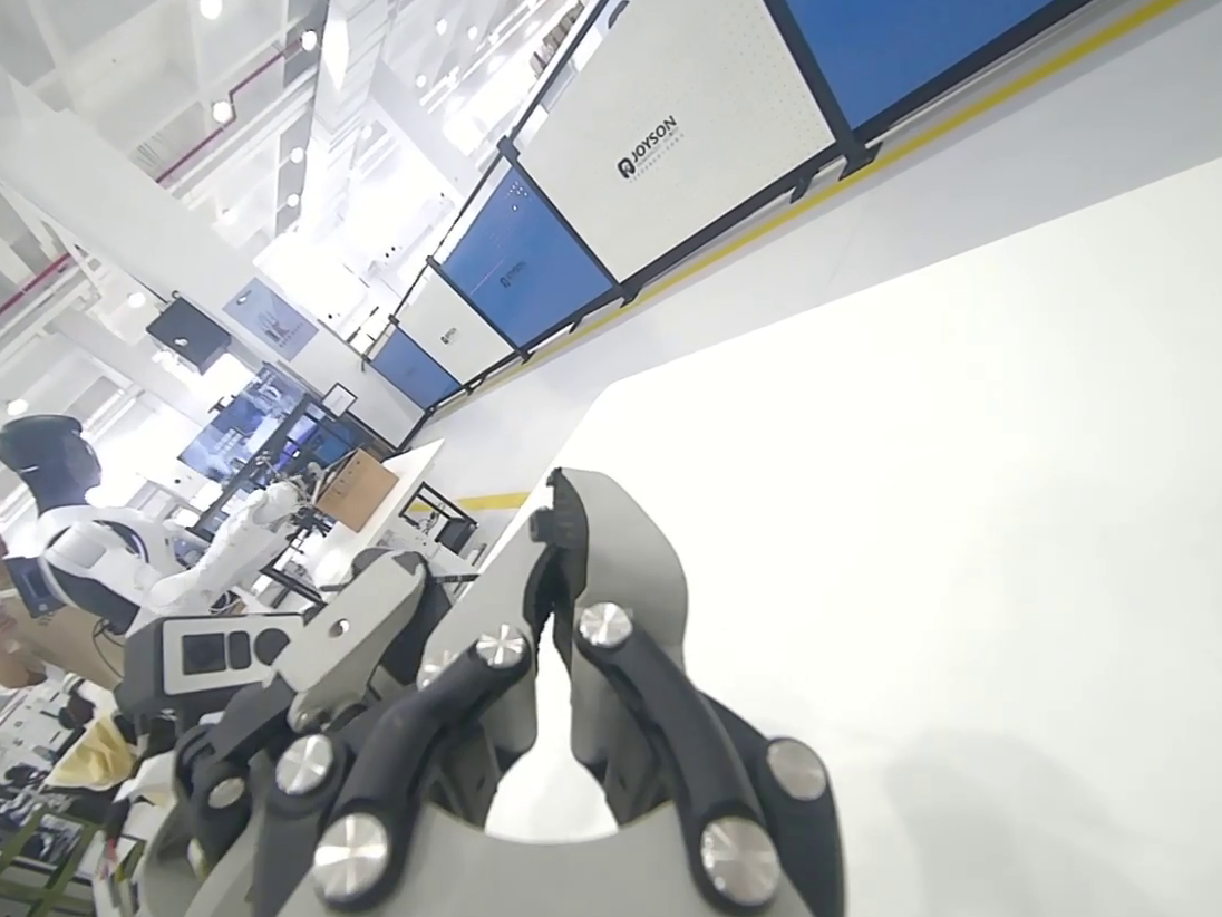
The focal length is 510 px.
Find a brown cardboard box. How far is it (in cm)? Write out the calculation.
Location: (360, 485)
Edges: (336, 519), (378, 461)
Apparent size = sqrt((378 - 336)^2 + (519 - 461)^2) = 72 px
Physical size: about 24.0 cm
Depth = focal length * physical size / apparent size = 510 * 24.0 / 72 = 170.0 cm
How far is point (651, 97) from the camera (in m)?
2.11
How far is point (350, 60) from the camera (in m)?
4.13
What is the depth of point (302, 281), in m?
4.93
